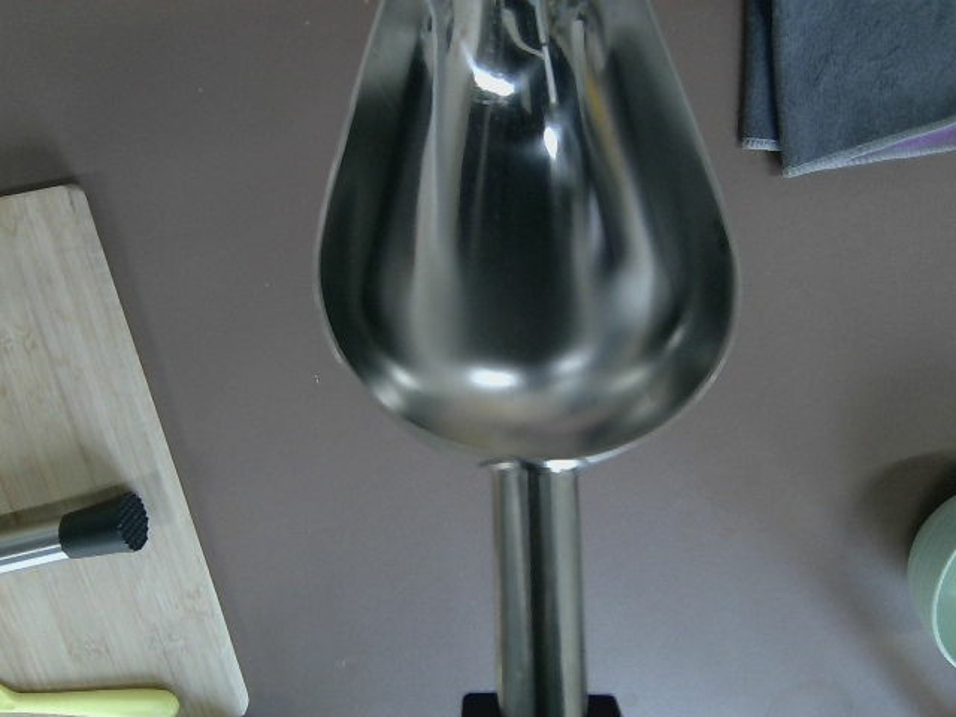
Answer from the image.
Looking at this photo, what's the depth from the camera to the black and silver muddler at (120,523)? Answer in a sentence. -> Judging by eye, the black and silver muddler at (120,523) is 36.3 centimetres from the camera.
